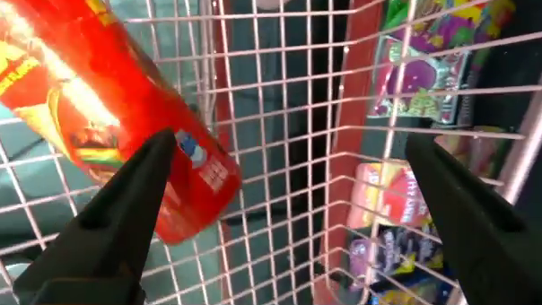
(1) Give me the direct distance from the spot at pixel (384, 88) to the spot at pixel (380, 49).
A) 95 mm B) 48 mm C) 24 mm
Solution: B
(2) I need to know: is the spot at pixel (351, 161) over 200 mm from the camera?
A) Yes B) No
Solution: A
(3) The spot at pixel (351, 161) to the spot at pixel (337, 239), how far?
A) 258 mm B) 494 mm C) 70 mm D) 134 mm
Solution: D
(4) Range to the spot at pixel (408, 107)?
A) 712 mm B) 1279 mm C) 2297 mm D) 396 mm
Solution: D
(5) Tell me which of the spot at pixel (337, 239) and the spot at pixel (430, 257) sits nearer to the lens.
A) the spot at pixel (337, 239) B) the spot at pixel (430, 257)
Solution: A
